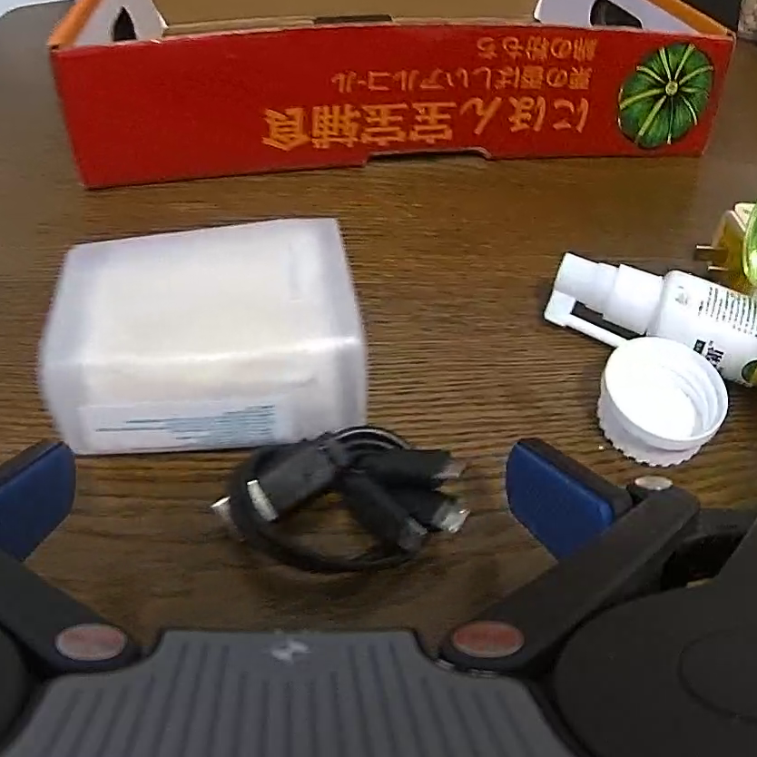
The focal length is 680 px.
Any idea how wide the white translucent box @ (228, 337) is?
It's about 8.2 centimetres across.

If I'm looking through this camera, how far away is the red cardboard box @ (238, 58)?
26.8 centimetres from the camera.

